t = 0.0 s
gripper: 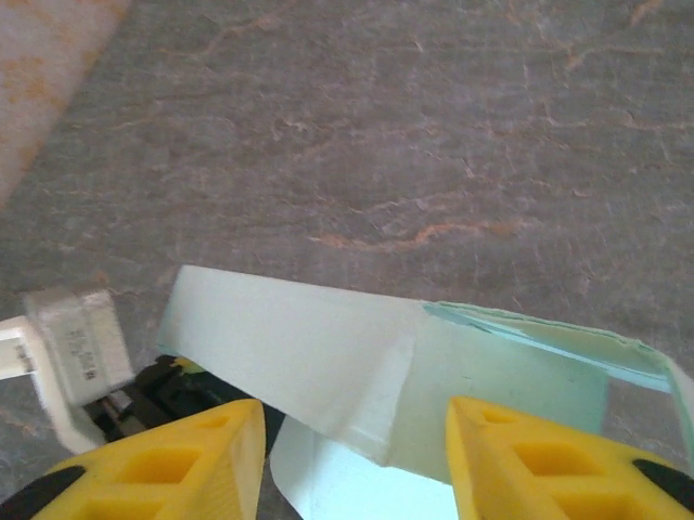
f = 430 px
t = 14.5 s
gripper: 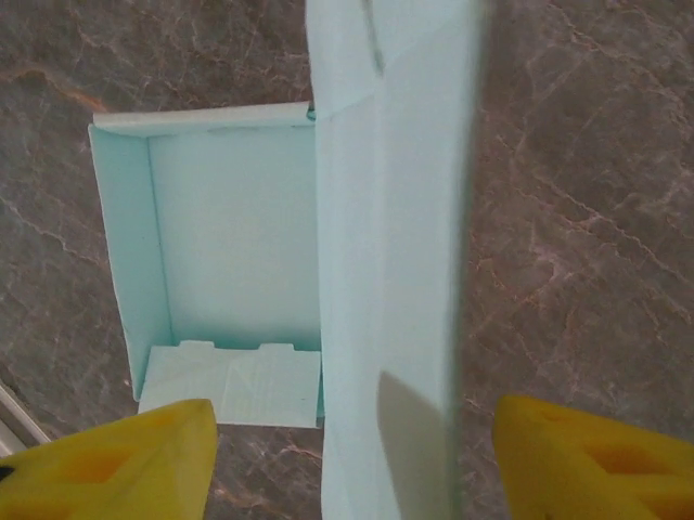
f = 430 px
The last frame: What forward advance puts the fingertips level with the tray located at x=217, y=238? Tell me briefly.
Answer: The tray located at x=217, y=238: 15.0 centimetres.
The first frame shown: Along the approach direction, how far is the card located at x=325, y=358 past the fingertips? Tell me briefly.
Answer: The card located at x=325, y=358: 2.6 centimetres.
